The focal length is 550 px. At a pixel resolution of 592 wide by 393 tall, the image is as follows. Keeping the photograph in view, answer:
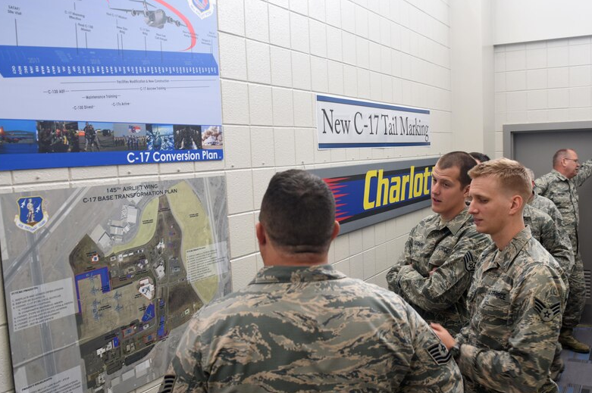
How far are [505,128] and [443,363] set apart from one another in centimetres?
484

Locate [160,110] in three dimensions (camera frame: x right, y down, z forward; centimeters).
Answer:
(-51, -32, 210)

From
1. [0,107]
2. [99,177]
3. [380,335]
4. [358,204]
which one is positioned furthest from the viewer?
[358,204]

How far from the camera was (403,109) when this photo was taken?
4.23 meters

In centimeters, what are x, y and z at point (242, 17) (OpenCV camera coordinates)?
(-24, -81, 253)

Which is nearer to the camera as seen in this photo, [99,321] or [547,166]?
[99,321]

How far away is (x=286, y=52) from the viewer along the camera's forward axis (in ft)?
9.36

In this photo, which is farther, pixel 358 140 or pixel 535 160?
pixel 535 160

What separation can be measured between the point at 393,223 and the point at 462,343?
2.13 m

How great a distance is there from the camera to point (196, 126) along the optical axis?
7.41 feet

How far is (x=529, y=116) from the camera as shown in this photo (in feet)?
18.3

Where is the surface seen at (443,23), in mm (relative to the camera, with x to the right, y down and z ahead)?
(1368, -1601, 5150)

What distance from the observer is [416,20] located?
4.56m

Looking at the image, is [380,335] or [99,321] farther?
[99,321]

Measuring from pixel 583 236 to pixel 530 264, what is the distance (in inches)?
166

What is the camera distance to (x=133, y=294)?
1.97m

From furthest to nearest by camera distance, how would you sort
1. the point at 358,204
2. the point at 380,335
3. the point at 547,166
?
1. the point at 547,166
2. the point at 358,204
3. the point at 380,335

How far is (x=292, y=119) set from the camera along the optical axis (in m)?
2.89

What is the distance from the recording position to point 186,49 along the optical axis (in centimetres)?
222

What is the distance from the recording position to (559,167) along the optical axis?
504cm

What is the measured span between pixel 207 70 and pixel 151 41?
29 cm

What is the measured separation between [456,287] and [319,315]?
1387mm

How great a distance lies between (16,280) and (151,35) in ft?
3.29
